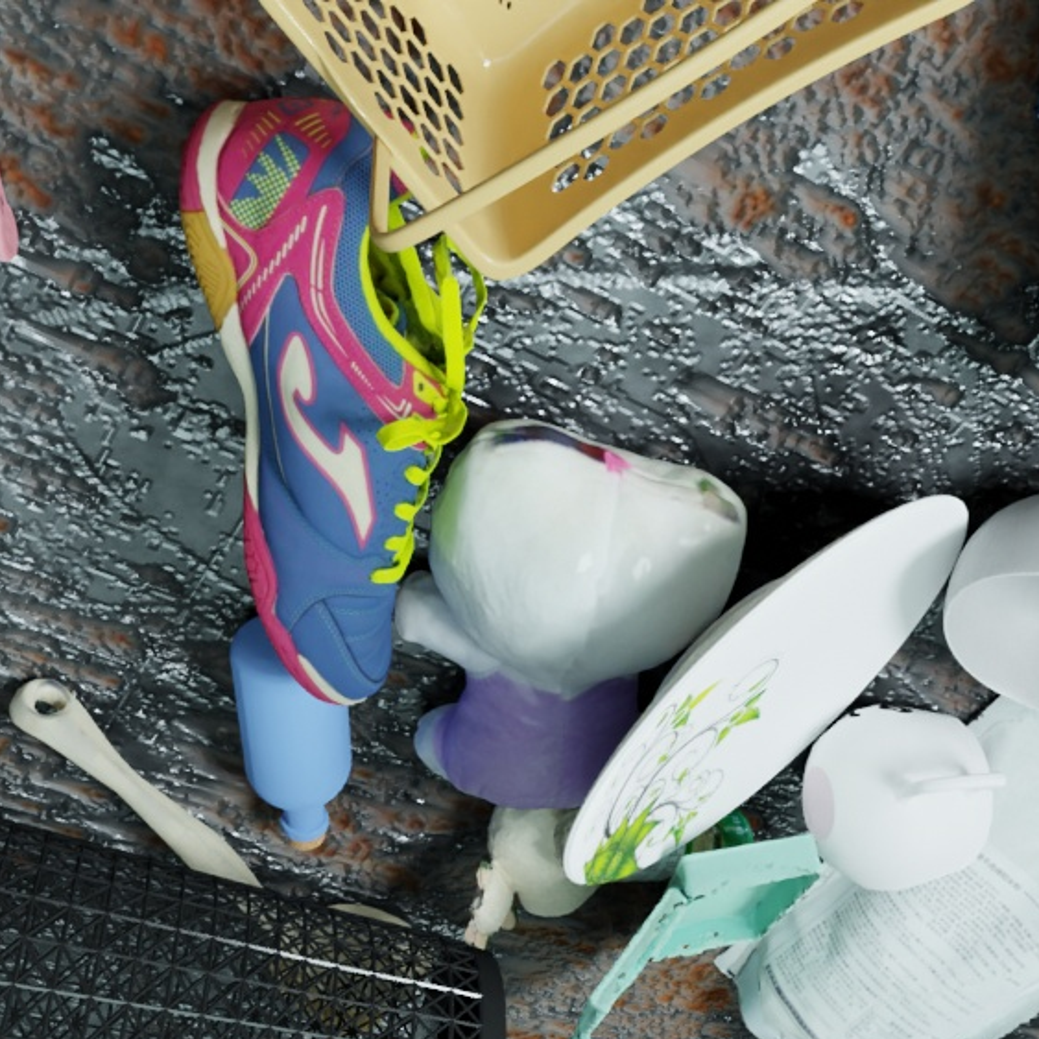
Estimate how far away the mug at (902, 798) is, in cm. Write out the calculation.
Opposite edges: (802, 782), (1005, 780)
True size parallel to the image plane ≈ 9.7 cm
Size in the image = sqrt((1005 - 802)^2 + (782 - 780)^2) = 203 px
Focal length ≈ 1690 px
Distance from the camera = focal length * true size / size in the image = 1690 * 9.7 / 203 = 80.8 cm
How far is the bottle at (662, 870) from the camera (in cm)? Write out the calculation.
Opposite edges: (560, 842), (756, 832)
True size parallel to the image plane ≈ 9.7 cm
Size in the image = sqrt((756 - 560)^2 + (842 - 832)^2) = 196 px
Distance from the camera = focal length * true size / size in the image = 1690 * 9.7 / 196 = 83.6 cm
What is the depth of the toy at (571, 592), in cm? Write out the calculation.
Opposite edges: (618, 447), (476, 797)
True size parallel to the image plane ≈ 16.3 cm
Size in the image = sqrt((618 - 476)^2 + (797 - 447)^2) = 378 px
Distance from the camera = focal length * true size / size in the image = 1690 * 16.3 / 378 = 72.9 cm
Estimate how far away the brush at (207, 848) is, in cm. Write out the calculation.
Opposite edges: (41, 680), (403, 929)
True size parallel to the image plane ≈ 21.5 cm
Size in the image = sqrt((403 - 41)^2 + (929 - 680)^2) = 439 px
Distance from the camera = focal length * true size / size in the image = 1690 * 21.5 / 439 = 82.8 cm
